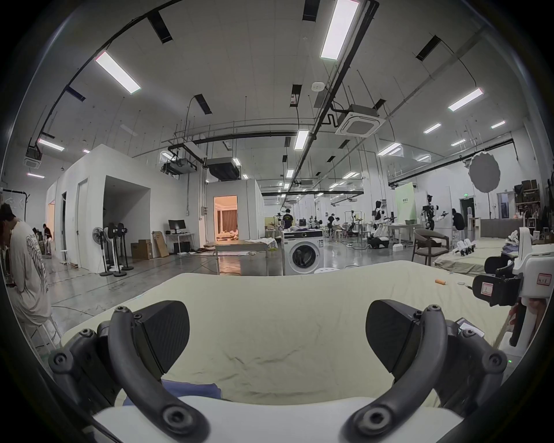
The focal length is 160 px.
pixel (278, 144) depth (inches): 321.6
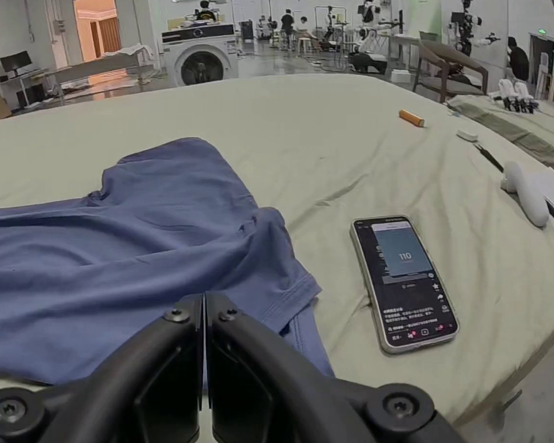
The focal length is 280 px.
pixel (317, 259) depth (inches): 10.9
